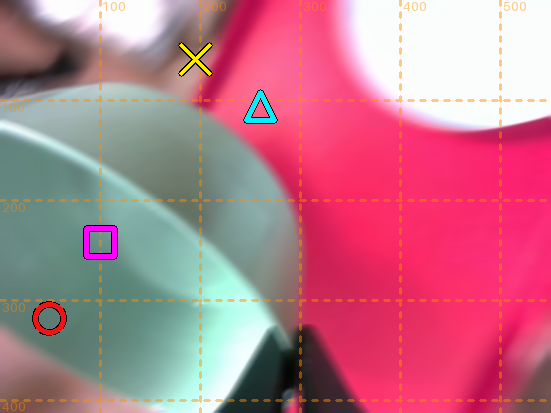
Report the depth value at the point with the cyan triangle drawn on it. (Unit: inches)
11.4 in.
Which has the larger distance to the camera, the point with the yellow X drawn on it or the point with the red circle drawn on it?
The point with the yellow X drawn on it.
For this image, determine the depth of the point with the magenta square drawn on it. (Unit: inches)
5.8 in.
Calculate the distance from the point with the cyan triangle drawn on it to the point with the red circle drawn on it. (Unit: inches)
8.1 in.
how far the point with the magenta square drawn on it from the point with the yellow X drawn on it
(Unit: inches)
8.6 in.
